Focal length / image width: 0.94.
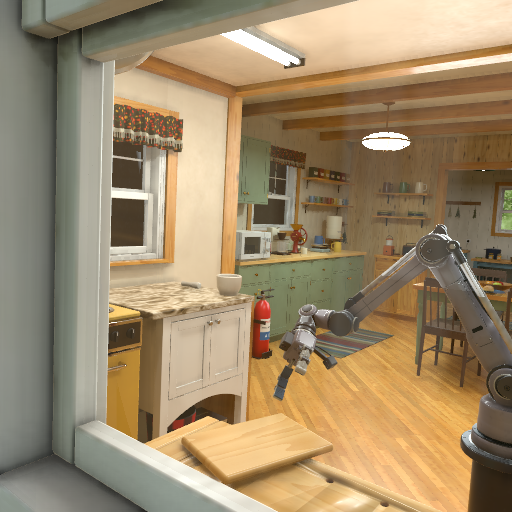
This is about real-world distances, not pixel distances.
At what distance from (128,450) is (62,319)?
139 mm

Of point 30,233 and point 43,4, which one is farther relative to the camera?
point 30,233

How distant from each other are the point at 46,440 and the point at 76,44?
381 mm

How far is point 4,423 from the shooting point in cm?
45.3

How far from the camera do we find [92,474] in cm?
44.9

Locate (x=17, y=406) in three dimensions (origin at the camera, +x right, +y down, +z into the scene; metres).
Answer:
(-0.226, 0.142, 0.461)

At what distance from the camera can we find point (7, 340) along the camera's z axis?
1.470ft

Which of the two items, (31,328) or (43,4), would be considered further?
(31,328)

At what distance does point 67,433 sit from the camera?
47.1 cm

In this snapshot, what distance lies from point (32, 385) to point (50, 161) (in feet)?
0.709

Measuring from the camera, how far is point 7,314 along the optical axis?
0.446 meters

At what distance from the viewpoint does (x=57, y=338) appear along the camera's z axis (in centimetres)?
47.5

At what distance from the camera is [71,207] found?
1.479 ft

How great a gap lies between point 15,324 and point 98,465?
15.0 cm

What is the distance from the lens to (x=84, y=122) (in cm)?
44.5

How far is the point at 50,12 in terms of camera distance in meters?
0.399

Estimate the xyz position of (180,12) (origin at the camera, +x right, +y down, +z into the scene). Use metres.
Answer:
(-0.055, -0.177, 0.355)

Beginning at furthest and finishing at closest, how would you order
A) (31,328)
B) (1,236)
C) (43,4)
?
1. (31,328)
2. (1,236)
3. (43,4)

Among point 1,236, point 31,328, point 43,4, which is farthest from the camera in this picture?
point 31,328

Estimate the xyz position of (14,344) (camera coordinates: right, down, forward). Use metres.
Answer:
(-0.225, 0.082, 0.454)

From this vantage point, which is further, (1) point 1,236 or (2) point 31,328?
(2) point 31,328

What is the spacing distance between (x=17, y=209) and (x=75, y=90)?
120 mm

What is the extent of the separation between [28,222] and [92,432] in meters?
0.204
